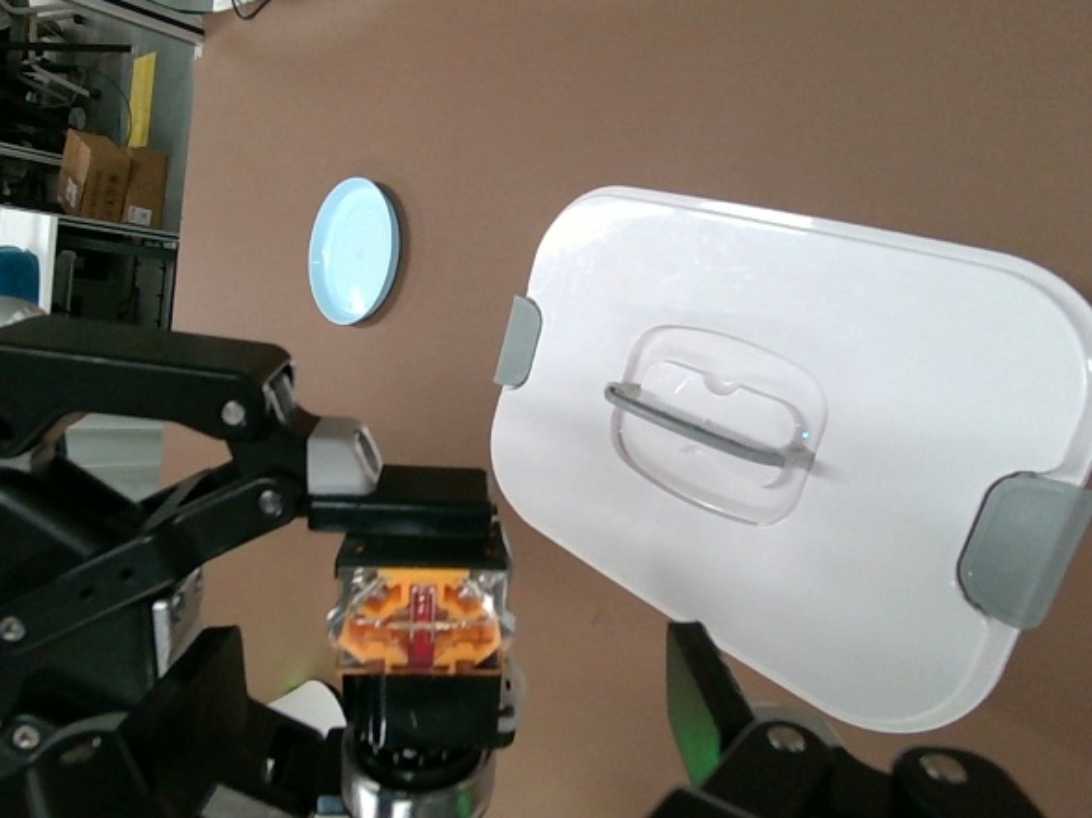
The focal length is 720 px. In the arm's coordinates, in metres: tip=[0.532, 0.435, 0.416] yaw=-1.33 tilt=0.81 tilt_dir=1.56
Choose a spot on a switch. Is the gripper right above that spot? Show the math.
Switch: at (427, 624)
Spot straight below the gripper: (862, 517)
Error right in the image: about 0.021 m, ignoring height (the point only appears left of the landing spot because of the viewpoint)
Error up in the image: about 0.011 m, ignoring height (the point only appears below the landing spot because of the viewpoint)
Image right, in the arm's axes = (cos(yaw), sin(yaw)) = (cos(-1.33), sin(-1.33)) = (0.238, -0.971)
Image up, in the arm's axes = (-sin(yaw), cos(yaw)) = (0.971, 0.238)
Move = error right * image right + error up * image up = 0.021 * (0.238, -0.971) + 0.011 * (0.971, 0.238) = (0.016, -0.018) m
Target = tip + move = (0.532, 0.435) + (0.016, -0.018) = (0.548, 0.417) m
Distance to move = sqrt(0.016^2 + (-0.018)^2) = 0.024 m
Lined up (within 0.02 m)? 0.024 >= 0.02, so no
